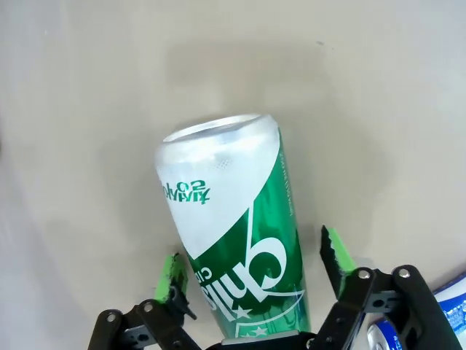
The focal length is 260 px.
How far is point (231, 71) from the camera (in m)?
0.12
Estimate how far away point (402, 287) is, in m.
0.08
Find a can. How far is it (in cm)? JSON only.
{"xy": [222, 171], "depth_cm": 8.4}
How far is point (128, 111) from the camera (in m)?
0.12
